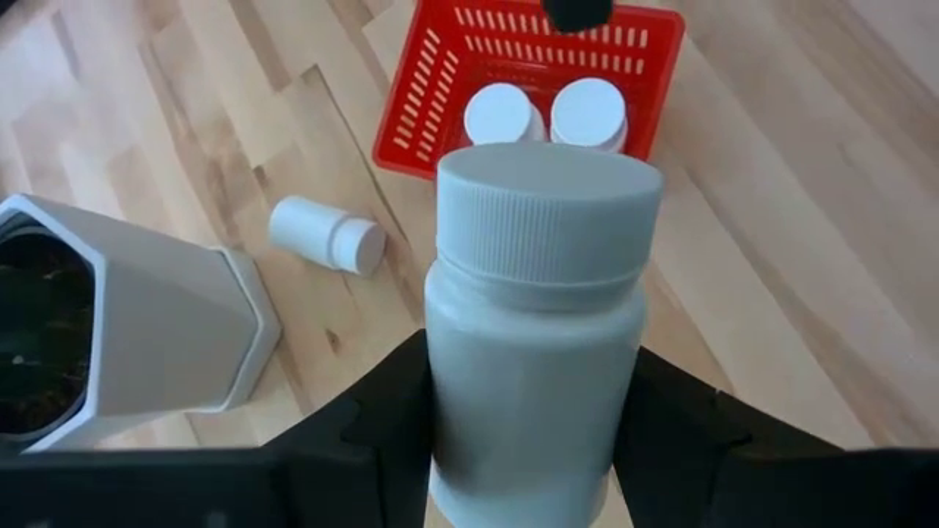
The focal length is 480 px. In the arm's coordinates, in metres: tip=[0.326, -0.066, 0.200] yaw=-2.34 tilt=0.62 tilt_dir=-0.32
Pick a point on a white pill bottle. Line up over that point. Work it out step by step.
White pill bottle: at (542, 307)
Going straight down, the gripper lands at: (517, 351)
Gap right in the image ~ 0.013 m
Gap up in the image ~ 0.005 m
Image right, in the arm's axes = (cos(yaw), sin(yaw)) = (cos(-2.34), sin(-2.34)) = (-0.696, -0.718)
Image up, in the arm's axes = (-sin(yaw), cos(yaw)) = (0.718, -0.696)
Move = gap right * image right + gap up * image up = 0.013 * (-0.696, -0.718) + 0.005 * (0.718, -0.696) = (-0.005, -0.013) m
Goal = tip + move = (0.326, -0.066) + (-0.005, -0.013) = (0.321, -0.079) m
Distance to move = sqrt((-0.005)**2 + (-0.013)**2) = 0.014 m
Lined up before moving (within 0.02 m)? 0.014 < 0.02, so yes
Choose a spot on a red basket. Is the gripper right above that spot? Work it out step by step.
Red basket: at (530, 74)
Going straight down, the gripper lands at: (517, 351)
Gap right in the image ~ -0.026 m (measured parallel to the ground, though from here the point appears right of the landing spot)
Gap up in the image ~ 0.188 m
Image right, in the arm's axes = (cos(yaw), sin(yaw)) = (cos(-2.34), sin(-2.34)) = (-0.696, -0.718)
Image up, in the arm's axes = (-sin(yaw), cos(yaw)) = (0.718, -0.696)
Move = gap right * image right + gap up * image up = -0.026 * (-0.696, -0.718) + 0.188 * (0.718, -0.696) = (0.153, -0.112) m
Goal = tip + move = (0.326, -0.066) + (0.153, -0.112) = (0.479, -0.178) m
Distance to move = sqrt(0.153**2 + (-0.112)**2) = 0.190 m
Lined up (within 0.02 m)? 0.190 >= 0.02, so no
